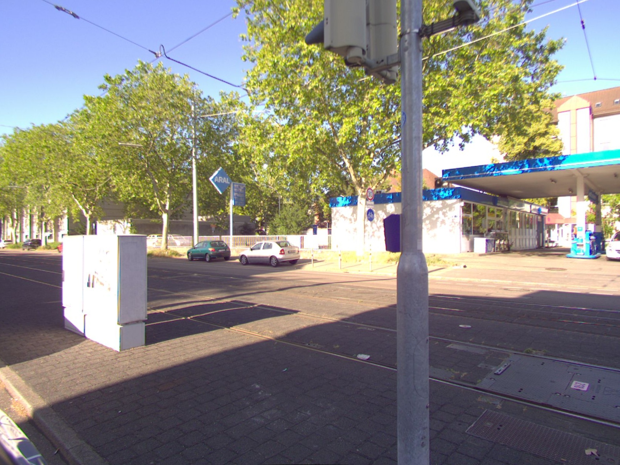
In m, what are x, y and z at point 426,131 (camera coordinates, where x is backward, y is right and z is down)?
(-1.84, 0.55, -0.47)

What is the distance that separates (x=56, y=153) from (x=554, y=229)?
5807 centimetres

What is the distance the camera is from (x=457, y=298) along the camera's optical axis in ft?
27.8

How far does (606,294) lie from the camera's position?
9788mm

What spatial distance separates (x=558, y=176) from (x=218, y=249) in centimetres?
2115

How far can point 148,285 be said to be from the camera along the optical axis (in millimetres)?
5045

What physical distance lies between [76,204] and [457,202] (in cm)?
3985

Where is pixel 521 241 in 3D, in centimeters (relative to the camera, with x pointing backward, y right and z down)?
(-3350, 1830, 79)

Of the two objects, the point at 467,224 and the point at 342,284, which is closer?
the point at 342,284

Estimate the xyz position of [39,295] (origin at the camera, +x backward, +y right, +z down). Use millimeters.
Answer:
(-9694, -6798, 1532)

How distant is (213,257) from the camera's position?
83.7ft

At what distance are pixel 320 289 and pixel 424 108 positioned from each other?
8.43 m

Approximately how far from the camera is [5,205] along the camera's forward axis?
220 feet

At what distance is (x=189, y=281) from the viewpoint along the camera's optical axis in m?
12.5

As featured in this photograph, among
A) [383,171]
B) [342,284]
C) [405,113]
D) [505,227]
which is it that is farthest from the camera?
[505,227]

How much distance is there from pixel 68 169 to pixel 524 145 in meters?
52.7

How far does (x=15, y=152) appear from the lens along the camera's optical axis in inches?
1860

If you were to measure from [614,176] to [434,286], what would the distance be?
58.9 feet

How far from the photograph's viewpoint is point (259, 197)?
189ft

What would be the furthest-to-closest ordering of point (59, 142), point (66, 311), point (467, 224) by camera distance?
1. point (59, 142)
2. point (467, 224)
3. point (66, 311)

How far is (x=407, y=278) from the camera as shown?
14879 mm

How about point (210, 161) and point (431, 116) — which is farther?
point (210, 161)

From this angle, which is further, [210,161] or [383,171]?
[210,161]
